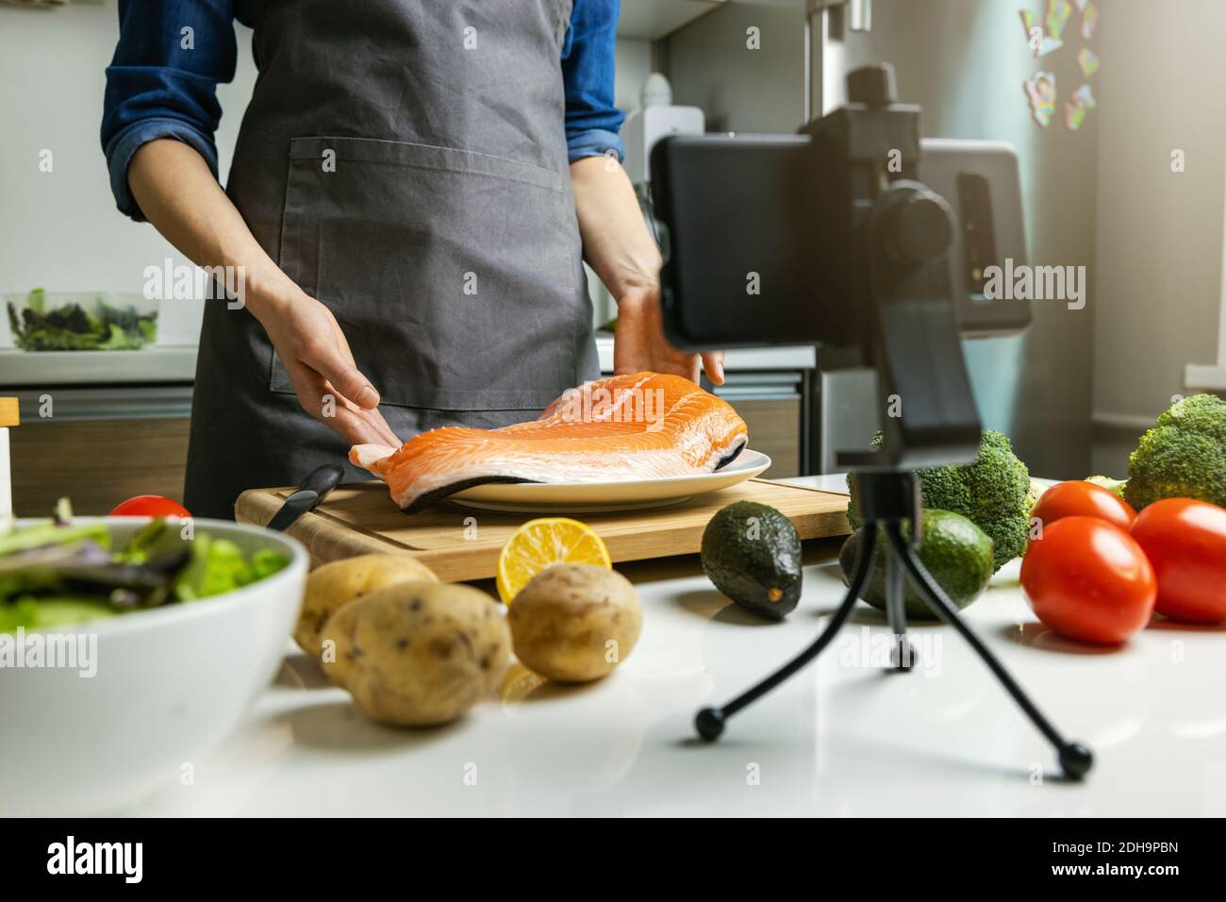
The camera sees the smartphone seen at (776, 235) at a depth of 65.5cm.
By my estimate, the white plate seen at (609, 490) is 98.9cm from the camera.
The segment joining the smartphone seen at (776, 235) and the salmon fillet seen at (571, 443) has a length of 42.4cm.
From the lens, the broccoli floret seen at (977, 493) is about 89.4cm away.
A string stretched from point (952, 545) to the broccoli floret seen at (977, 493) would measure 13.0cm.
Comparing how far the potato seen at (420, 652) and the salmon fillet seen at (571, 443) are from the camera, the farther is the salmon fillet.
